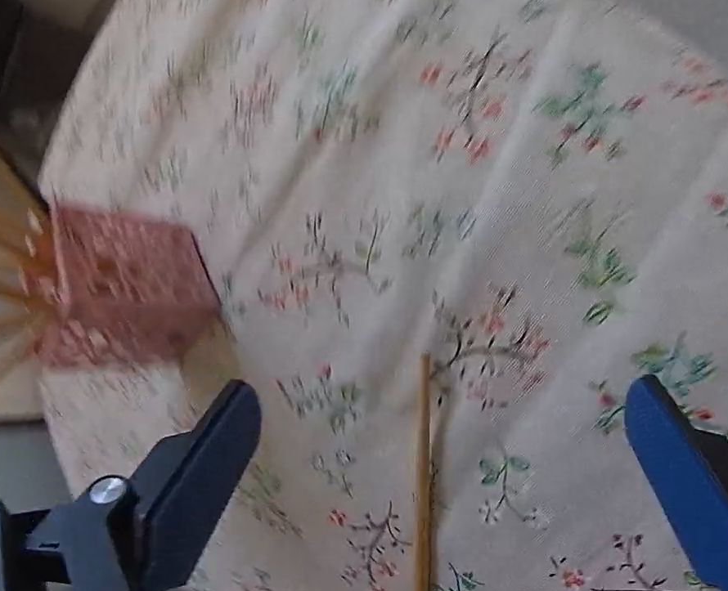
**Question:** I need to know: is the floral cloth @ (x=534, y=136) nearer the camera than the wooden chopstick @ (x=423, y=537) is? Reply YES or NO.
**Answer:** YES.

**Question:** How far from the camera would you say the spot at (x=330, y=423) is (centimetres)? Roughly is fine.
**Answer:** About 24 cm.

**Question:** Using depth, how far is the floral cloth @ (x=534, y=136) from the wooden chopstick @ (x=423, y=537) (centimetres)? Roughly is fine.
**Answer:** About 18 cm.

